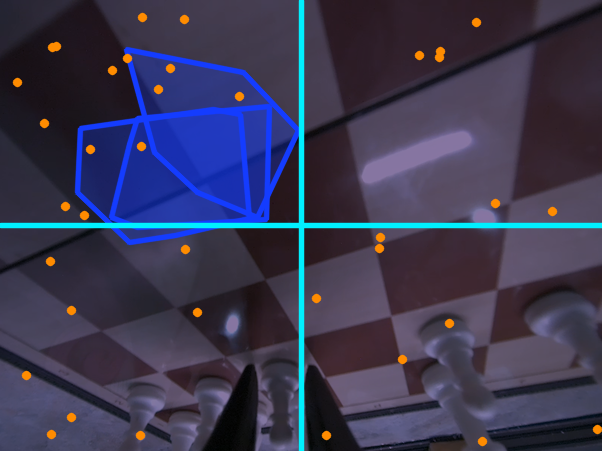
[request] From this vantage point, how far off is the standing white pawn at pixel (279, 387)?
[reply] ~3.7 inches.
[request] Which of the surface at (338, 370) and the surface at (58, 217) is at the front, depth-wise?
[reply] The surface at (58, 217).
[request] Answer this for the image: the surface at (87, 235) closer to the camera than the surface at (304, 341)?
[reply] Yes.
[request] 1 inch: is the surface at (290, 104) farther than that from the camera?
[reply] Yes.
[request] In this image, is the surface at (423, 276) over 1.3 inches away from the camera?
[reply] Yes.
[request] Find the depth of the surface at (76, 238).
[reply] ~2.3 inches.
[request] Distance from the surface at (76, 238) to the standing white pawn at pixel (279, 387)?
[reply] ~3.2 inches.
